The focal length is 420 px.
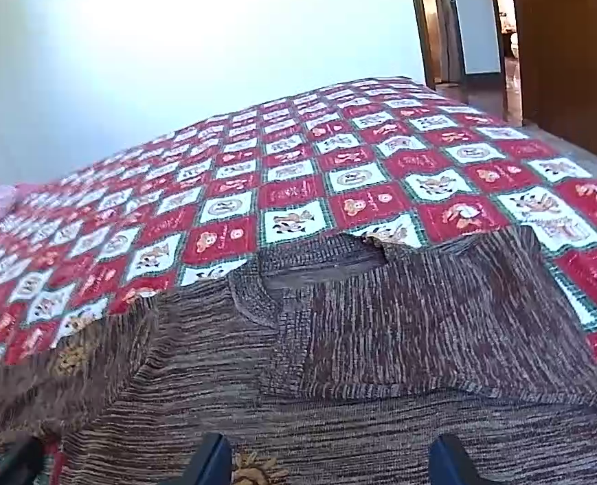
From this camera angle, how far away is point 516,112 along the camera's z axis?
9.884 ft

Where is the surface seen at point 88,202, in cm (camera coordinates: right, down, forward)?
(-50.0, -11.5, 92.3)

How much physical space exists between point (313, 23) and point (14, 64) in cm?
175.0

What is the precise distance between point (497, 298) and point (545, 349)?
0.220ft

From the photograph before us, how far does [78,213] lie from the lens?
0.887 m

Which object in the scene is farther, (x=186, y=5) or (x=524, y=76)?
(x=524, y=76)

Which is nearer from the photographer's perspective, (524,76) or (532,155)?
(532,155)

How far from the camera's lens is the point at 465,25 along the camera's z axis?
3.637m

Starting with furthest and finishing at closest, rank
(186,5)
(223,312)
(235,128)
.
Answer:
1. (186,5)
2. (235,128)
3. (223,312)

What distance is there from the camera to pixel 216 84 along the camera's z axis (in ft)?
7.269

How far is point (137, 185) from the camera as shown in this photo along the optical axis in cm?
91.7

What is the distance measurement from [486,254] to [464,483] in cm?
30.3

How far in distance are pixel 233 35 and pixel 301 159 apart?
173.3 centimetres

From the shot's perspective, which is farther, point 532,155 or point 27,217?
point 27,217

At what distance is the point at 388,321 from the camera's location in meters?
0.324

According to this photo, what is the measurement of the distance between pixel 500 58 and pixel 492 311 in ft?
14.449

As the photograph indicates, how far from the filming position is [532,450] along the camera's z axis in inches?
7.70

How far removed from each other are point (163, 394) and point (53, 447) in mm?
120

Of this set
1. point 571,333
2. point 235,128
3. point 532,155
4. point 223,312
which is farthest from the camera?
point 235,128

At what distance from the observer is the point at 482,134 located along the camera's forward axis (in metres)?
0.676

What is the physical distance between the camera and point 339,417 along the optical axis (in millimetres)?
258

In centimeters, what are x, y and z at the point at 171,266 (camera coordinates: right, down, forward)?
(-15.8, 2.5, 51.0)

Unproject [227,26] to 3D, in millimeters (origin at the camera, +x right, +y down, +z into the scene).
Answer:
(-395, -1206, 2086)
